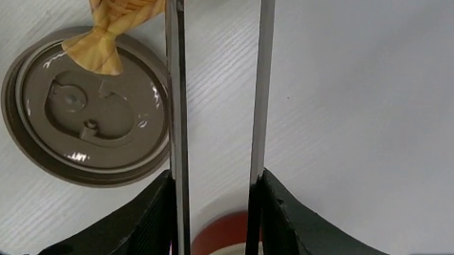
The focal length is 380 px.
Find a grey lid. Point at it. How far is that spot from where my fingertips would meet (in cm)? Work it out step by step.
Where the fingertips would meet: pixel (215, 174), depth ≈ 14.9 cm
Grey lid: pixel (94, 129), depth ≈ 26.3 cm
Forward = object depth − fingertip depth = 26.3 − 14.9 = 11.4 cm
Right of the fingertips ≈ -8.8 cm
Down from the fingertips ≈ -1.6 cm
Total distance = √(forward² + right² + down²) = √(11.4² + (-8.8)² + (-1.6)²) = 14.5 cm
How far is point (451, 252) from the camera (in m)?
0.360
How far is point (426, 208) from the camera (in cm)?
32.9
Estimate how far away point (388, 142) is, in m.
0.291
